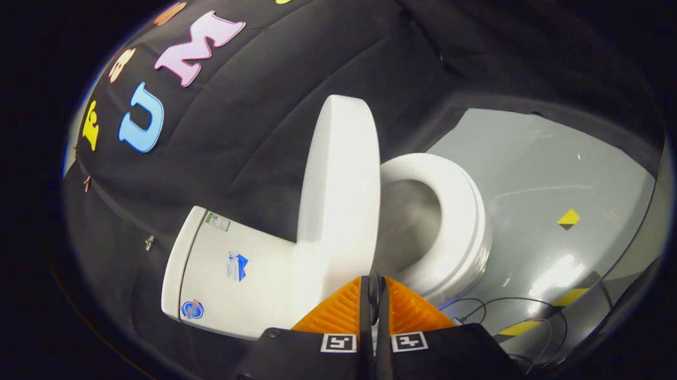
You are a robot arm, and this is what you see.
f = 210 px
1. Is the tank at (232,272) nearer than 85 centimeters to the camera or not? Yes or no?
yes
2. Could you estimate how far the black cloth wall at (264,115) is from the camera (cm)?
approx. 71.0 centimeters
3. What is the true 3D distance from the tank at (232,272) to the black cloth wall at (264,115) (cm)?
approx. 61.5 centimeters
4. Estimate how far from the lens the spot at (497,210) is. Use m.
approx. 0.500 meters
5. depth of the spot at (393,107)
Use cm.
approx. 77.9 centimeters
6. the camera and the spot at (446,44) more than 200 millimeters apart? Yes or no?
yes
